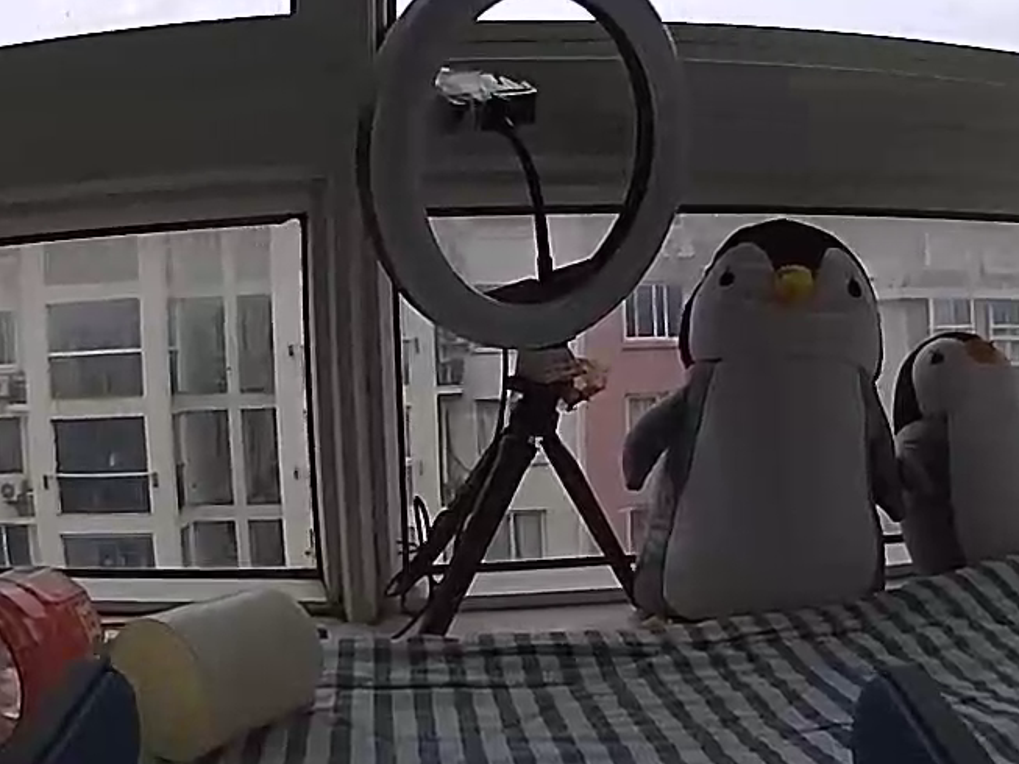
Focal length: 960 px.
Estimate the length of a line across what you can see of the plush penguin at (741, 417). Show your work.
Real size ≈ 18.1 cm
Edges: (635, 427), (879, 406)
Size in pixels = √((879 − 635)² + (427 − 406)²) = 245 px
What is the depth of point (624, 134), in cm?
67.0
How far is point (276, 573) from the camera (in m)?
0.77
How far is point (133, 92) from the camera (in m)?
0.68
